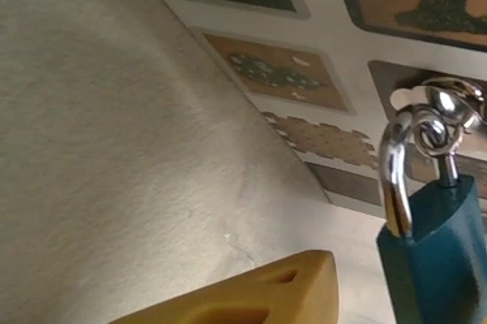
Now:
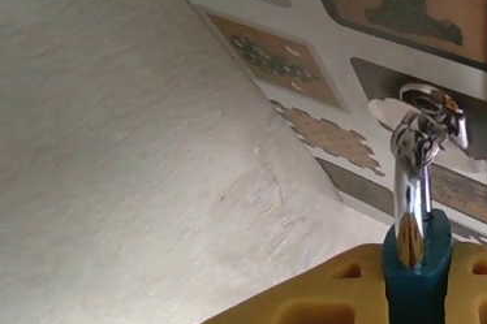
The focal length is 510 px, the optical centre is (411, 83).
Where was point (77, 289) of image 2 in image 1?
out of view
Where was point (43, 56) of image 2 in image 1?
out of view
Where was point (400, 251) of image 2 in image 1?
moved
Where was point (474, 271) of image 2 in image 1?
on the gripper
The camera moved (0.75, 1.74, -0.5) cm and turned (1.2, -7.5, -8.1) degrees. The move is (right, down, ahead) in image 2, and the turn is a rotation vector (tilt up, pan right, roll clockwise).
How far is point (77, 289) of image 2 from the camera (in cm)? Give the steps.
Same point in image 1: out of view, so can't triangulate
Depth ≈ 9.8 cm
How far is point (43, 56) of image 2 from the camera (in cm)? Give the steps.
Same point in image 1: out of view, so can't triangulate
Depth ≈ 7.7 cm
